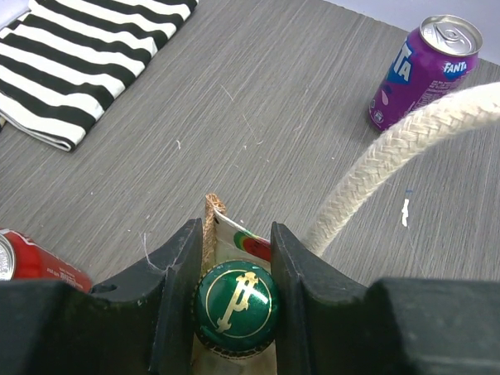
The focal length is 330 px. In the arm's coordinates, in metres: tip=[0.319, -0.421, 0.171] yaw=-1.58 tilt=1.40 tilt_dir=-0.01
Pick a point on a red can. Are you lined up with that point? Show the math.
Red can: at (6, 254)
Where the gripper would land if lowered straight down: (234, 232)
Offset right in the image ≈ -0.127 m
Offset up in the image ≈ -0.002 m
Image right, in the arm's axes = (cos(yaw), sin(yaw)) = (cos(-1.58), sin(-1.58)) = (-0.009, -1.000)
Image up, in the arm's axes = (-sin(yaw), cos(yaw)) = (1.000, -0.009)
Move = offset right × image right + offset up × image up = -0.127 × (-0.009, -1.000) + (-0.002) × (1.000, -0.009) = (-0.001, 0.127) m
Target = tip + move = (0.319, -0.421) + (-0.001, 0.127) = (0.318, -0.294) m
Length of the move = √((-0.001)² + 0.127²) = 0.127 m
Lined up (within 0.02 m)? 0.127 ≥ 0.02, so no
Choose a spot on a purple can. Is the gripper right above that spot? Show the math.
Purple can: at (436, 57)
Where the gripper would land if lowered straight down: (234, 232)
Offset right in the image ≈ 0.170 m
Offset up in the image ≈ 0.177 m
Image right, in the arm's axes = (cos(yaw), sin(yaw)) = (cos(-1.58), sin(-1.58)) = (-0.009, -1.000)
Image up, in the arm's axes = (-sin(yaw), cos(yaw)) = (1.000, -0.009)
Move = offset right × image right + offset up × image up = 0.170 × (-0.009, -1.000) + 0.177 × (1.000, -0.009) = (0.175, -0.172) m
Target = tip + move = (0.319, -0.421) + (0.175, -0.172) = (0.494, -0.593) m
Length of the move = √(0.175² + (-0.172)²) = 0.245 m
Lined up (within 0.02 m)? 0.245 ≥ 0.02, so no
